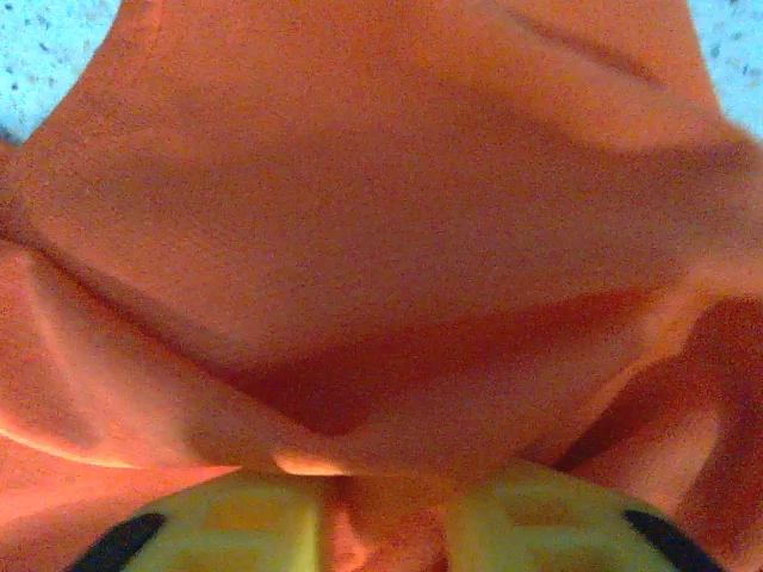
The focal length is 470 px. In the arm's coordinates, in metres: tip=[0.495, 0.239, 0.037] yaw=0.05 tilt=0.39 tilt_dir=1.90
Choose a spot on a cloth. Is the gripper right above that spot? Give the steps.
Cloth: at (398, 247)
Going straight down, the gripper lands at: (390, 464)
Offset right in the picture ≈ 0.001 m
Offset up in the picture ≈ 0.043 m
Picture right, in the arm's axes = (cos(yaw), sin(yaw)) = (cos(0.05), sin(0.05)) = (0.999, 0.050)
Picture up, in the arm's axes = (-sin(yaw), cos(yaw)) = (-0.050, 0.999)
Move = offset right · picture right + offset up · picture up = 0.001 · (0.999, 0.050) + 0.043 · (-0.050, 0.999) = (-0.001, 0.043) m
New position = tip + move = (0.495, 0.239) + (-0.001, 0.043) = (0.494, 0.282) m
Distance to move = √((-0.001)² + 0.043²) = 0.043 m
Lined up (within 0.02 m)? 0.043 ≥ 0.02, so no
